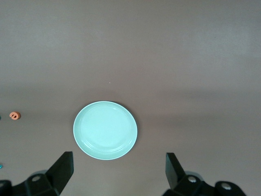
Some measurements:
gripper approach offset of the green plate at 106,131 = 338 mm
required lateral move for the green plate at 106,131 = Left
